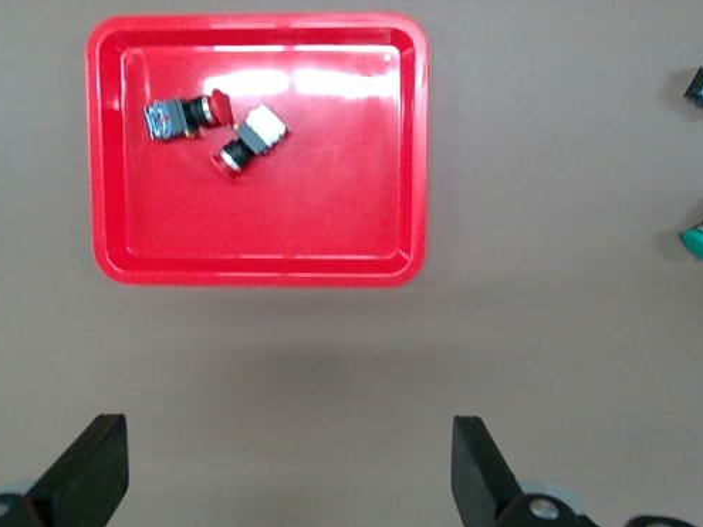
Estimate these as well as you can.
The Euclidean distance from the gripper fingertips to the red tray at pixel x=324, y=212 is 40.8 centimetres.
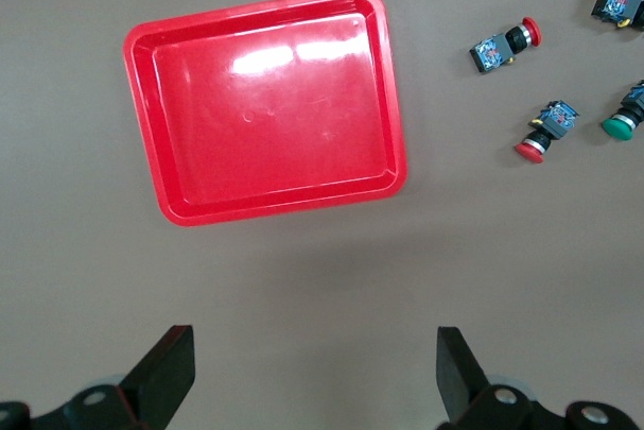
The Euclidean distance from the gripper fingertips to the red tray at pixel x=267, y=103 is 42.2 centimetres.
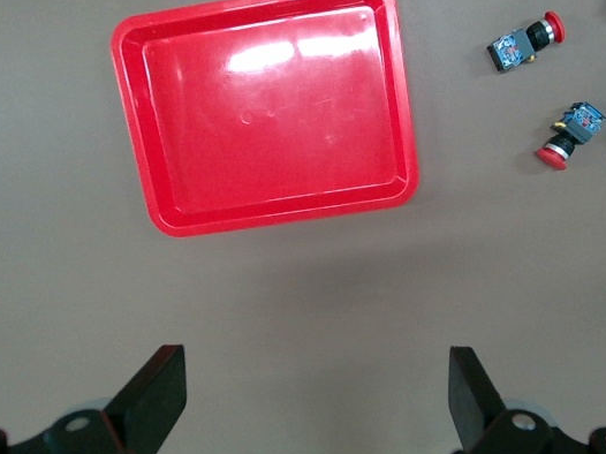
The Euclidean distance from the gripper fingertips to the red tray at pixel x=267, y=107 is 42.0 centimetres.
